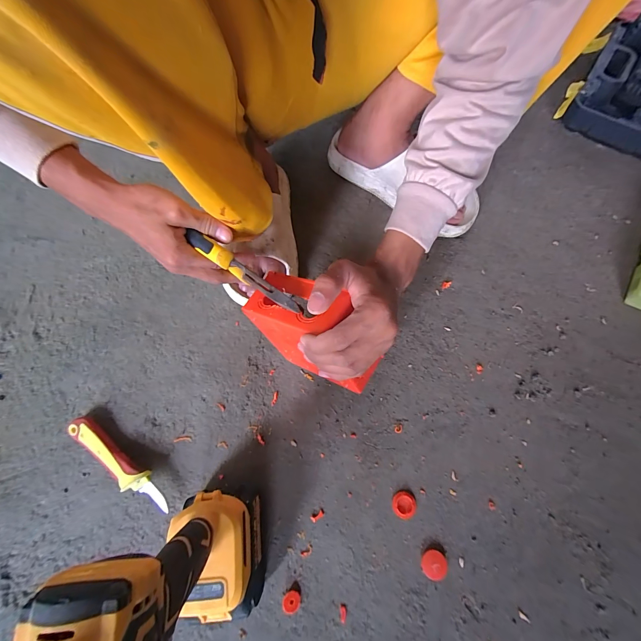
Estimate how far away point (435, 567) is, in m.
0.33
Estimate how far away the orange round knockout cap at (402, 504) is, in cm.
35.9
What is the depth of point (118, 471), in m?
0.36
